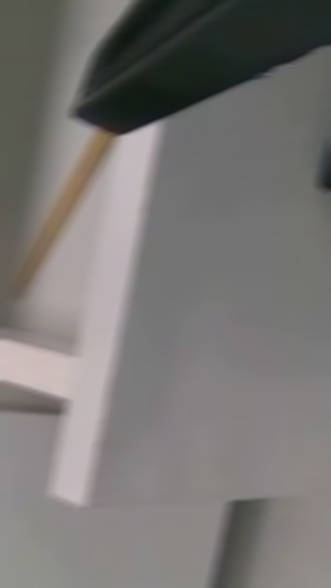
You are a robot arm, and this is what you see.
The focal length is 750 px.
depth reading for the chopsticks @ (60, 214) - 0.510 m
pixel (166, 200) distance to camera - 0.251 m
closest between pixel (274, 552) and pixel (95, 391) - Pixel (95, 391)
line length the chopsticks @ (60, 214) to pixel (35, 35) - 0.135 m
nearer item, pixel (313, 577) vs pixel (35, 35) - Pixel (35, 35)
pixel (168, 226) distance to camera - 0.253 m
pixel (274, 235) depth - 0.300 m
